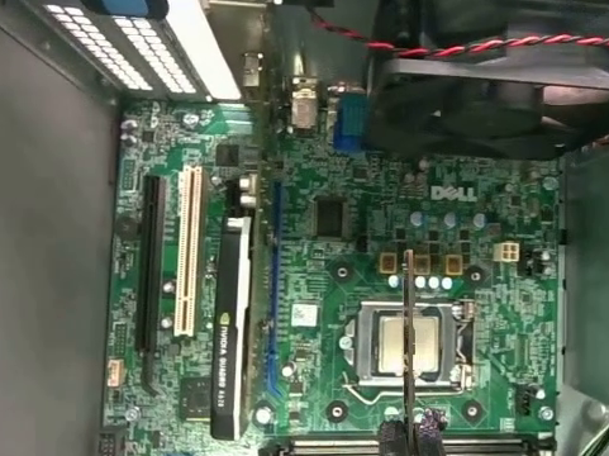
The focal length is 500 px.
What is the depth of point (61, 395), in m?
0.219
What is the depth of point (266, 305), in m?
0.236
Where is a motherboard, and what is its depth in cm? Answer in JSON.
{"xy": [255, 333], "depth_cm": 20.3}
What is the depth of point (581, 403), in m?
0.298
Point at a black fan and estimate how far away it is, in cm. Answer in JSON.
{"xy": [524, 101], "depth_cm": 17.2}
